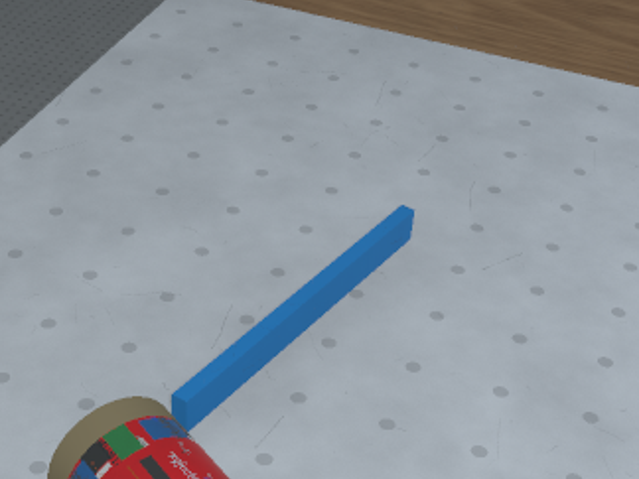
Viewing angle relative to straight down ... 55 deg
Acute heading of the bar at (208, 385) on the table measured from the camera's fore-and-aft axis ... 31 deg
